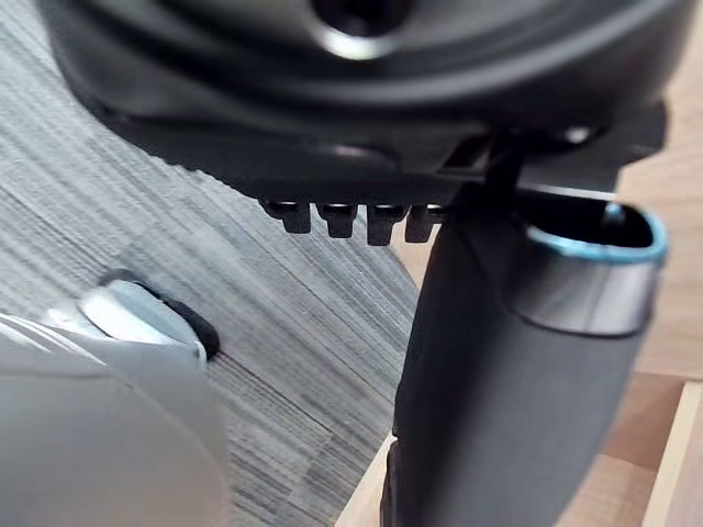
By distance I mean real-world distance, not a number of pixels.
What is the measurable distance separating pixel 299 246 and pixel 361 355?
258mm

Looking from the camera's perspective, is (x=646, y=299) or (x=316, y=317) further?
(x=316, y=317)

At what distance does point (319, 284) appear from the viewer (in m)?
0.640

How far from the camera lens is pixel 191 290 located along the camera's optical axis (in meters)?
0.535

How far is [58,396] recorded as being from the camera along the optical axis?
0.199 metres

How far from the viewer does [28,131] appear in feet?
1.447

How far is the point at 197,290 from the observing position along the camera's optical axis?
1.767ft

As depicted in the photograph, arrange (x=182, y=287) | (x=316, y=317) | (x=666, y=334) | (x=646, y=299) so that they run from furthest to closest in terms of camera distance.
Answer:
(x=316, y=317)
(x=182, y=287)
(x=666, y=334)
(x=646, y=299)

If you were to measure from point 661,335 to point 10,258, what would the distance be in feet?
2.715

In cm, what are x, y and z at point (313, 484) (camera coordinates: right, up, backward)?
(-10.0, -38.9, -62.5)

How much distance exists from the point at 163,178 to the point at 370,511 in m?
0.689

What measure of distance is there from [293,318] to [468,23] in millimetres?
605

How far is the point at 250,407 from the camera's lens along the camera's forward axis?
575 mm

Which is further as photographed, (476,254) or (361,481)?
(361,481)

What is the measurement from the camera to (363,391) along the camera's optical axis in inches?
26.77

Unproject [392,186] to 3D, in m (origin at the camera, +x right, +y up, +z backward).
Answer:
(0.005, 0.018, -0.062)

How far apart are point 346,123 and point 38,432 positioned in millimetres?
246

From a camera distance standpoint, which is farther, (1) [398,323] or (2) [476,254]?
(1) [398,323]

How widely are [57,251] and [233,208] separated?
0.247 metres

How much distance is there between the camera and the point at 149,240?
509mm

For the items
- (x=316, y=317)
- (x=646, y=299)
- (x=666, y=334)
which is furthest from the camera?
(x=316, y=317)

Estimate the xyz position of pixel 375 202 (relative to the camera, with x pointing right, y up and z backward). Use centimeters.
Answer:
(0.2, 1.9, -8.1)

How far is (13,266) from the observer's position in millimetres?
433
